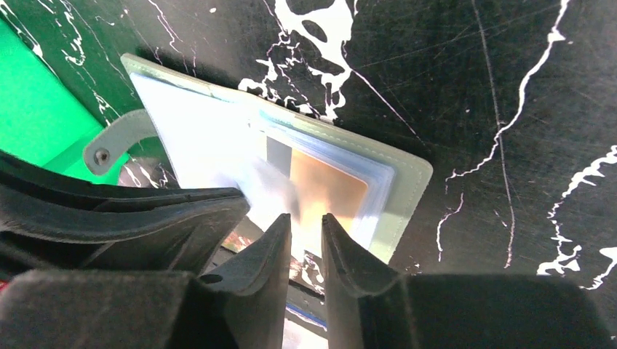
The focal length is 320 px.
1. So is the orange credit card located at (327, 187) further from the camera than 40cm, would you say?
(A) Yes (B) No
B
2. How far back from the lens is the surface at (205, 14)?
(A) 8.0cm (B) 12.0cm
B
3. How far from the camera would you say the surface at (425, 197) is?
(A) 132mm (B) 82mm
A
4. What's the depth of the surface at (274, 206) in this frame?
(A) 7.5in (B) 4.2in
A
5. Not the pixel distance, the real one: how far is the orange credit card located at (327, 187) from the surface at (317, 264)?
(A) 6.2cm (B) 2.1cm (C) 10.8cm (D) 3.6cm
C
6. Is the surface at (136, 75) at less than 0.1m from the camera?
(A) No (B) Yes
A
